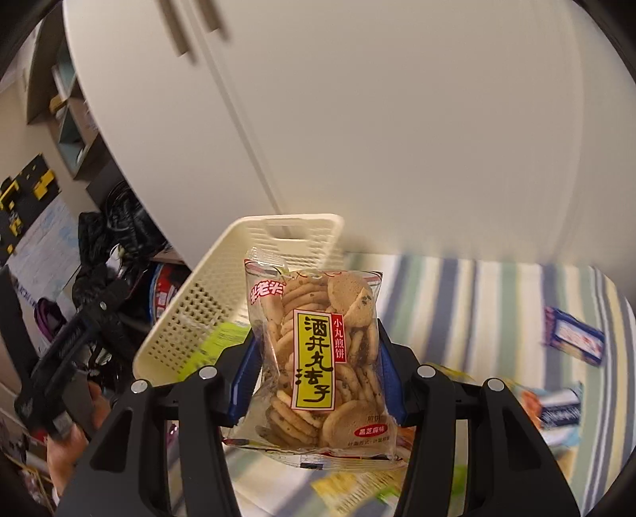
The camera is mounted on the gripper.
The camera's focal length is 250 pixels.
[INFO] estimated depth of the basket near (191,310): 12.3 in
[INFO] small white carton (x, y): no small white carton visible
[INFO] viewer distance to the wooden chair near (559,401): wooden chair not found
